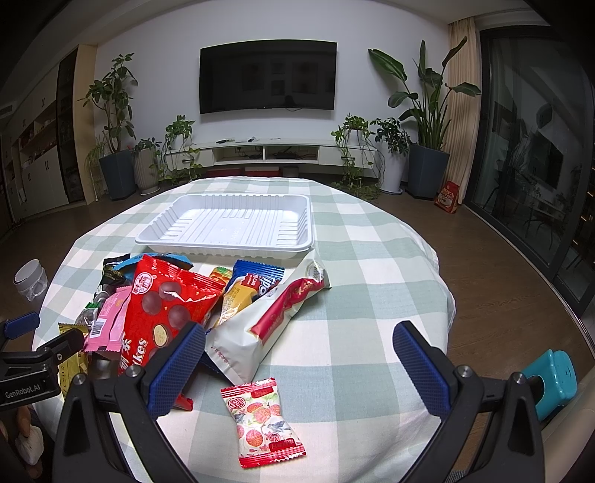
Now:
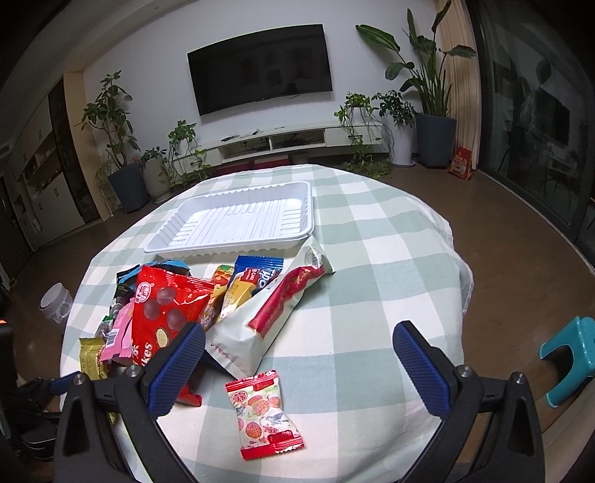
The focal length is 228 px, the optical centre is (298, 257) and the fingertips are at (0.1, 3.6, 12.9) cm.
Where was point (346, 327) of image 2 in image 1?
[343, 341]
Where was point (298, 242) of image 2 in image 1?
[296, 254]
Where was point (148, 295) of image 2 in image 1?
[149, 287]
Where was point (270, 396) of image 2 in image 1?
[271, 404]
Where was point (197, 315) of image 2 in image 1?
[203, 315]
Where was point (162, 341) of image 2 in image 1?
[160, 338]
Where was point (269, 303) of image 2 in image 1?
[272, 310]
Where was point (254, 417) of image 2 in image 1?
[255, 424]
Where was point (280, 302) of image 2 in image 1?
[282, 310]
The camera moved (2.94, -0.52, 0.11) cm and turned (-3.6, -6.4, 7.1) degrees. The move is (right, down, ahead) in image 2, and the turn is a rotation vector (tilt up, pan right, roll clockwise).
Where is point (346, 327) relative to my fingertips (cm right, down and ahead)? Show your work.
Same point in image 1: (343, 341)
Lens distortion: small
With the camera's turn undone = (343, 341) rotated by (3.6, 6.4, -7.1) degrees = (378, 320)
Disparity in x = 378 - 346 = 32 px
Pixels from centre = 378 - 298 = 80 px
Depth = (focal length × move right - pixels from centre × move ahead) / disparity = (228 × 2.94 - 80 × 0.11) / 32 = (670.32 - 8.8) / 32 = 661.52 / 32 = 20.7 cm
Right of the camera ≈ 4.6 cm
Down from the camera ≈ 6.7 cm
Offset = (right, down, depth) - fingertips = (4.6, 6.7, 20.7) - (0.1, 3.6, 12.9) = (4.5, 3.1, 7.8) cm
Between the fingers? no
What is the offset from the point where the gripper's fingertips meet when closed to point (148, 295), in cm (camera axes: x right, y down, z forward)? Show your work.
Same point in image 1: (149, 287)
Lens distortion: too large to triangulate
Depth by eye ≈ 14.7 cm
Right of the camera ≈ -11.6 cm
Down from the camera ≈ 2.9 cm
Offset = (right, down, depth) - fingertips = (-11.6, 2.9, 14.7) - (0.1, 3.6, 12.9) = (-11.7, -0.7, 1.8) cm
Between the fingers? no
